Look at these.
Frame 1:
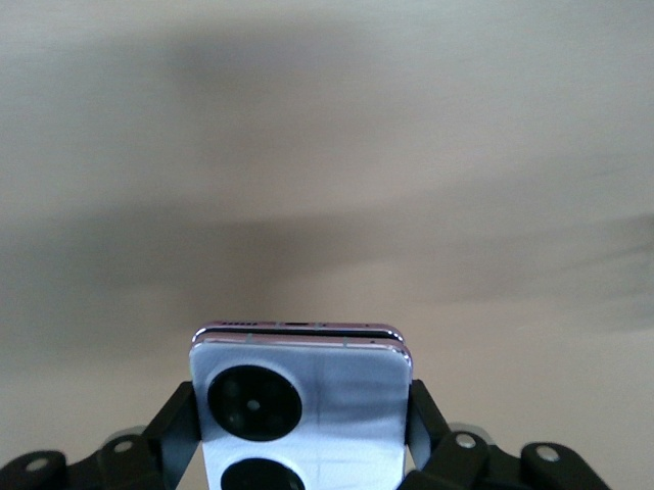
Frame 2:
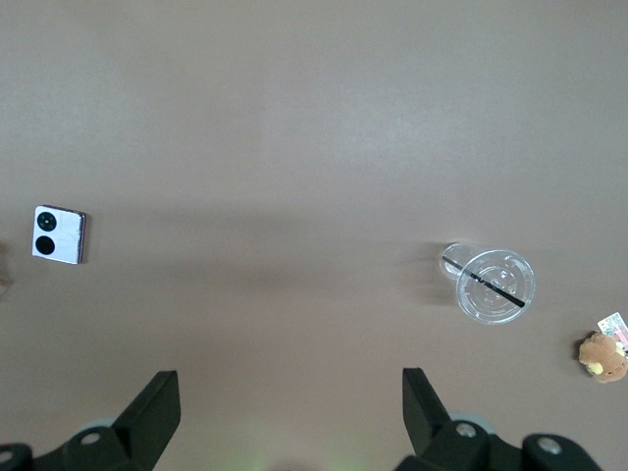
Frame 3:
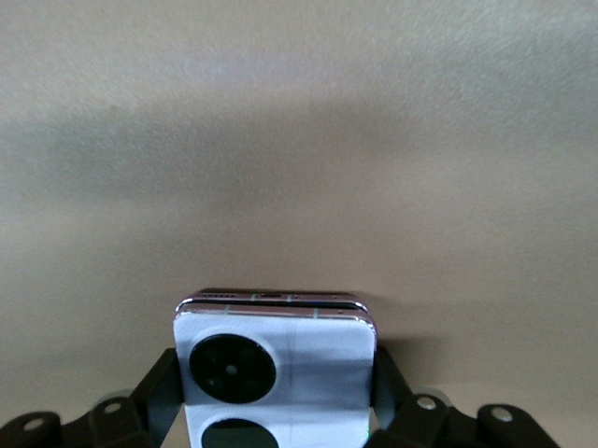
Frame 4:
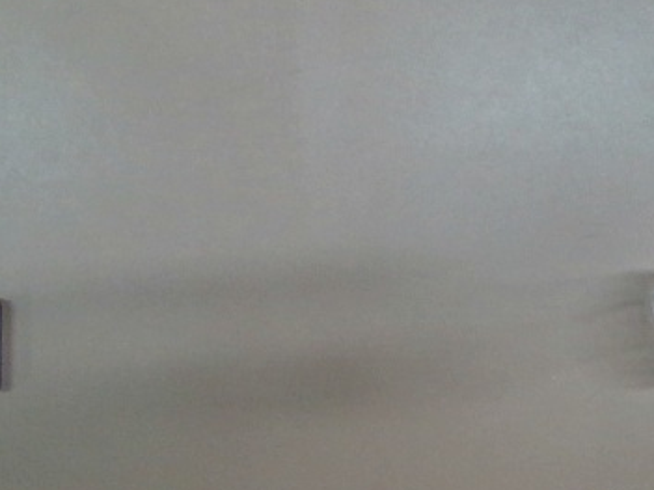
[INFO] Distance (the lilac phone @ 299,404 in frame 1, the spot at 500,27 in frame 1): 0.21m
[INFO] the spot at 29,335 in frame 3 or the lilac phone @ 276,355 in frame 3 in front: The lilac phone @ 276,355 in frame 3
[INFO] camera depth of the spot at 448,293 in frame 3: 0.13m
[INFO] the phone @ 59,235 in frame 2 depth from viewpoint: 0.61m
